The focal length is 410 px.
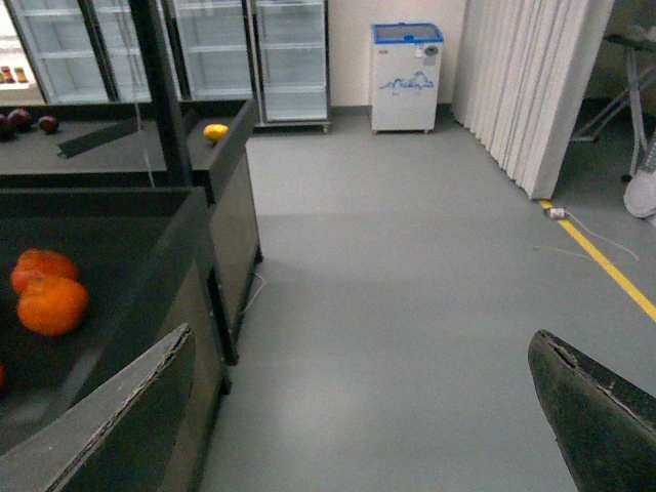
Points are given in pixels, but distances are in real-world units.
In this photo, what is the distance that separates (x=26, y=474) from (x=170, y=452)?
0.114ft

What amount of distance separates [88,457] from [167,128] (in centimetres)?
93.0

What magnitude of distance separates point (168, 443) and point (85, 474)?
2.6 centimetres

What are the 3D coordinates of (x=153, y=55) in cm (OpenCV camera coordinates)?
(-35.3, -39.4, 81.6)

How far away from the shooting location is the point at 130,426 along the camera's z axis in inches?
2.87

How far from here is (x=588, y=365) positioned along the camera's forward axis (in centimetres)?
8.3

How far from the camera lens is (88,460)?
63 millimetres

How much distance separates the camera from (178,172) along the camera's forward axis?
0.93 metres

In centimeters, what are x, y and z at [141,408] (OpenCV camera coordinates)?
(-3.5, 2.9, 7.6)

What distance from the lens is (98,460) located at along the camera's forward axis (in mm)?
65

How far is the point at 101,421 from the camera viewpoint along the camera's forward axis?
0.07 m

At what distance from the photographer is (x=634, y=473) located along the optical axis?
0.07 metres

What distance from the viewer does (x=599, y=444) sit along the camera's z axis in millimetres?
78

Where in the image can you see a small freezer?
(406, 74)
